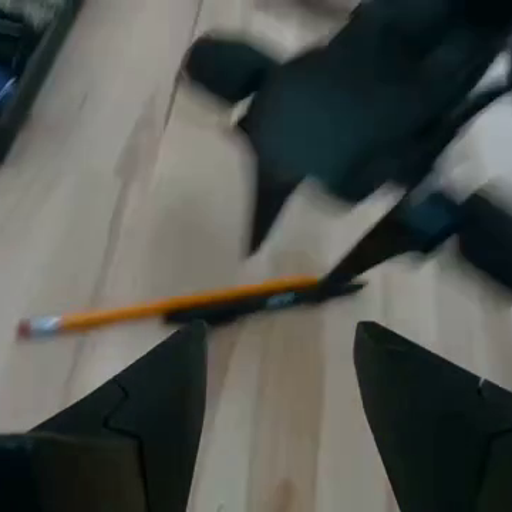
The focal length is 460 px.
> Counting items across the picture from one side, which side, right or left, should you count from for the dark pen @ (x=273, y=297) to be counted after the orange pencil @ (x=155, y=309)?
left
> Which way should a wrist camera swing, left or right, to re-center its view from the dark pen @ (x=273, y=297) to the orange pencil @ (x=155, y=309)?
left
